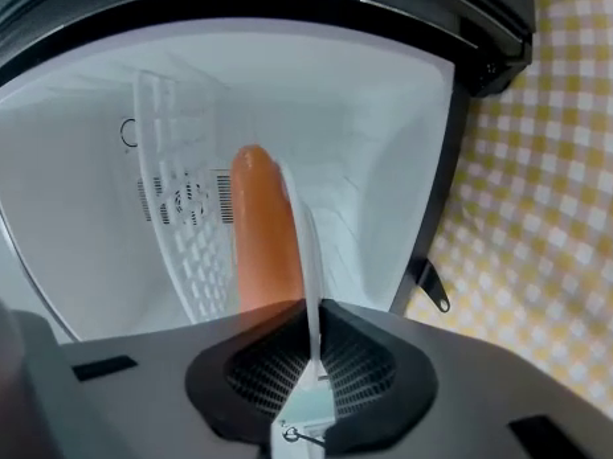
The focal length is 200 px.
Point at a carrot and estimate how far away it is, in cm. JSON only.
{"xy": [266, 232], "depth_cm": 10.2}
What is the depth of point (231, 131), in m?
0.264
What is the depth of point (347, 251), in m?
0.280
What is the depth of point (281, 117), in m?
0.267
